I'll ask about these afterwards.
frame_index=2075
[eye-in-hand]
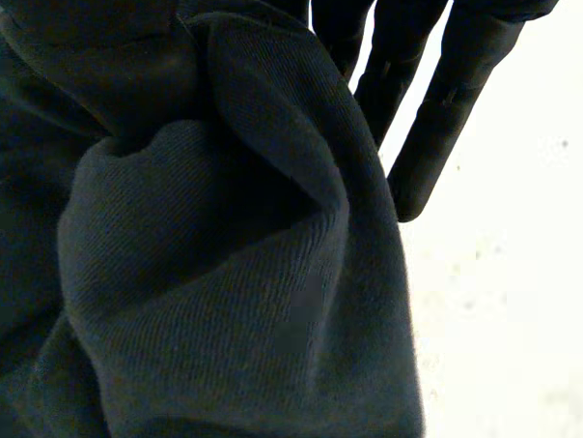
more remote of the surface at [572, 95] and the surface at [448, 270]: the surface at [572, 95]
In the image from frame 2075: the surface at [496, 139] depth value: 59.6cm
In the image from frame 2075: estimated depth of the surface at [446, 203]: 54.7cm
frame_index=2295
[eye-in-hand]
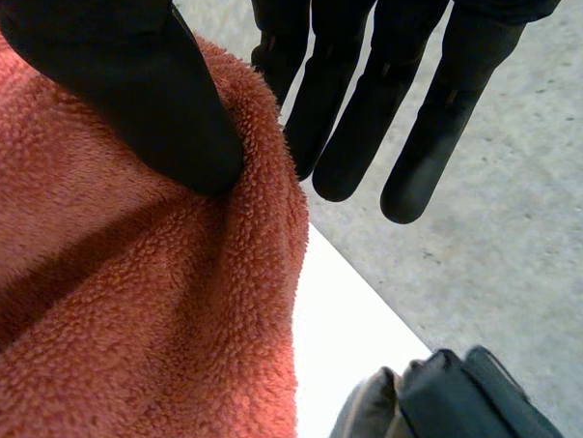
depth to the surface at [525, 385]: 57.7cm
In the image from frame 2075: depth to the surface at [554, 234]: 54.0cm
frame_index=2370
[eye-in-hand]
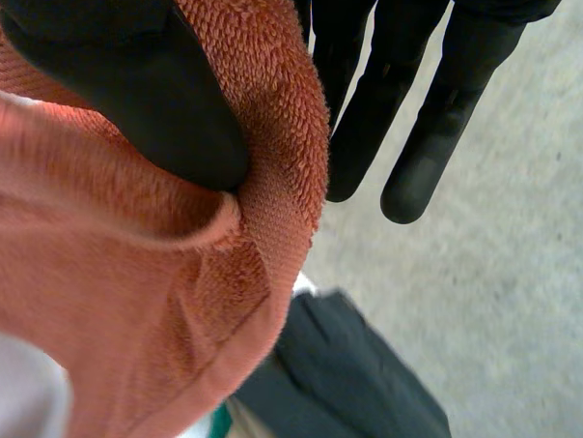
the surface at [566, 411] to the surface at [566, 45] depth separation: 14.0cm
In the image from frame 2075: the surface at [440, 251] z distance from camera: 52.0cm
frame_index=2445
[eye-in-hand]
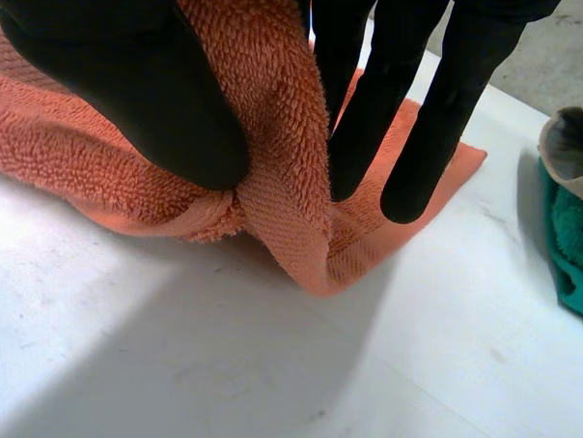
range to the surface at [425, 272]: 19.4cm
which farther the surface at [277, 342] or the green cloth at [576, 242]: the green cloth at [576, 242]
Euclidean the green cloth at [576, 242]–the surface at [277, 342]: 18.9cm
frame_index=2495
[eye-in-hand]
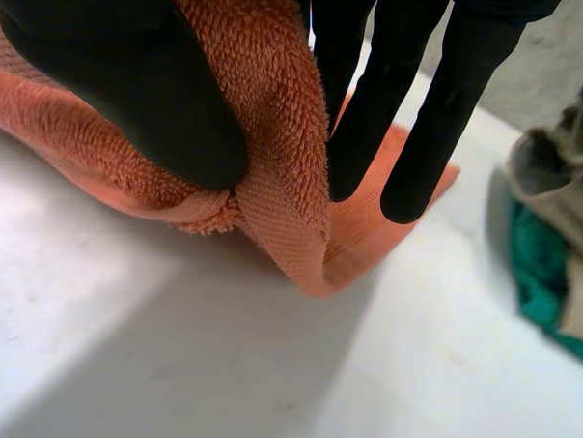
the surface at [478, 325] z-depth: 20.8cm
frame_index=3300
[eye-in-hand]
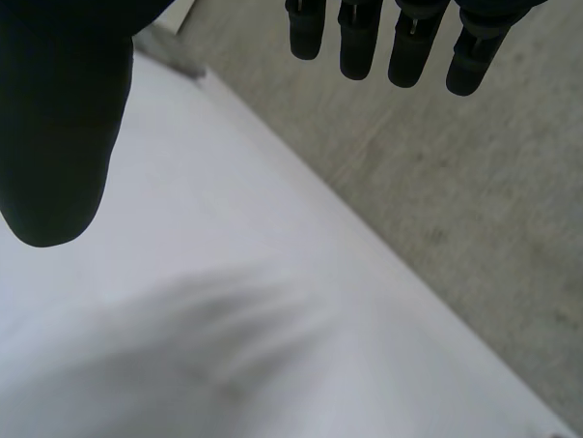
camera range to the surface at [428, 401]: 34.1cm
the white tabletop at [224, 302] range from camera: 26.8cm
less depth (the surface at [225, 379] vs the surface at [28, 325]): the surface at [28, 325]
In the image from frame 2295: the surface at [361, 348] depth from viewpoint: 48.4cm
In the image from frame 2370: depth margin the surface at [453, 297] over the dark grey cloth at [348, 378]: 38.7cm
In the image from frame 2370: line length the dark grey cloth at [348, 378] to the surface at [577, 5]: 61.7cm
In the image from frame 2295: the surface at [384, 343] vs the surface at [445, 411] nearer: the surface at [445, 411]
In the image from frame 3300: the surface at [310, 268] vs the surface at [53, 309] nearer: the surface at [53, 309]
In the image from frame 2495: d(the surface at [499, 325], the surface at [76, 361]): 20.9cm
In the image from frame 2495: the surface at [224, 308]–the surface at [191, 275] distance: 2.0cm
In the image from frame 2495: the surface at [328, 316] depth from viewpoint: 17.3cm
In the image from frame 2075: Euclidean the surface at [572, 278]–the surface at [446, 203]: 19.2cm
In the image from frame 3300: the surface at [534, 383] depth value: 56.8cm
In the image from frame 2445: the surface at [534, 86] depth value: 53.5cm
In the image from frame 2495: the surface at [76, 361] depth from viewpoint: 12.1cm
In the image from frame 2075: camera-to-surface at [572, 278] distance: 51.7cm
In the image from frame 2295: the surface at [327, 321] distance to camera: 47.2cm
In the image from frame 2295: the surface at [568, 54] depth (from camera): 48.0cm
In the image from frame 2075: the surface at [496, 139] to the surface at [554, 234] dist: 16.5cm
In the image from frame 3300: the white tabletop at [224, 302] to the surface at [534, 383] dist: 53.9cm
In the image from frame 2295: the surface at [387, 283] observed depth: 63.1cm
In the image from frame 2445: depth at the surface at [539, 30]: 50.1cm
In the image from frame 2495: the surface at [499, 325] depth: 21.5cm
